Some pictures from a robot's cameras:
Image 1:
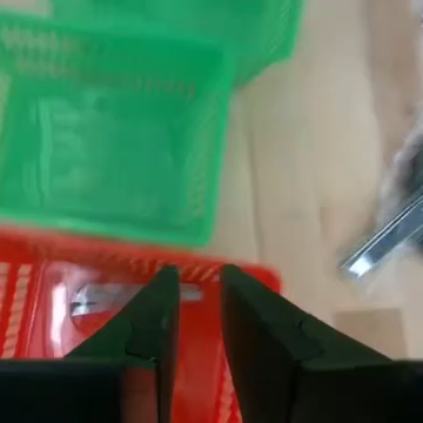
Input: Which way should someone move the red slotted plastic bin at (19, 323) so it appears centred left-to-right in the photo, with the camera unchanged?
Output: Right
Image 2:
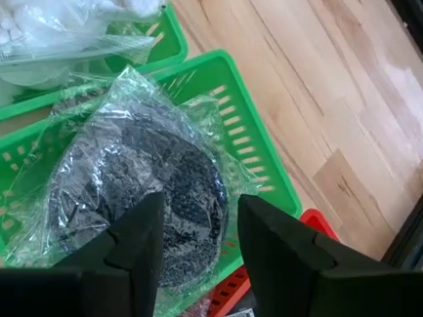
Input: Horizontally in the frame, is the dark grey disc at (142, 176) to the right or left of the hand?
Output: Left
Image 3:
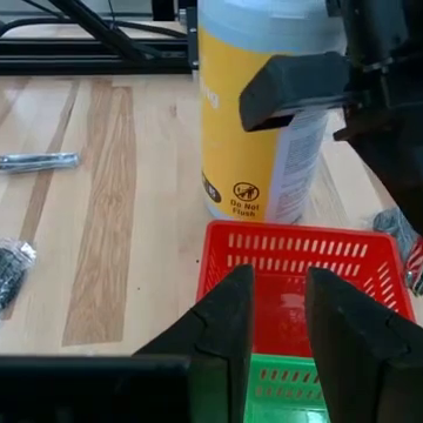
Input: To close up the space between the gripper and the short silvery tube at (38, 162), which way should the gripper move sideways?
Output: Left
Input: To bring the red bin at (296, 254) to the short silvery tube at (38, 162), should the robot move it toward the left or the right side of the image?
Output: Left
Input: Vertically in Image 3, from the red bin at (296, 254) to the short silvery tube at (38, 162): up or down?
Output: Up
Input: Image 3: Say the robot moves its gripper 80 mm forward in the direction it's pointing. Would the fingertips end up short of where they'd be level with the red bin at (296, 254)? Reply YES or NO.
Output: YES
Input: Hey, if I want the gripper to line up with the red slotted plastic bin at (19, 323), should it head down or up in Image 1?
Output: Down
